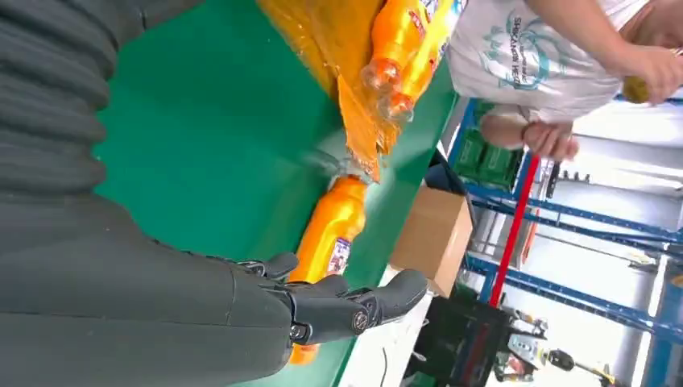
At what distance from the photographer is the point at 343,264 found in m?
0.510

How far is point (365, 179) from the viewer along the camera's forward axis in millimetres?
537

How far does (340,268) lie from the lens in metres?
0.501

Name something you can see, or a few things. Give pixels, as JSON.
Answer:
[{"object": "yellow sheet", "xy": [322, 33]}]

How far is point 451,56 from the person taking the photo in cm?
82.9
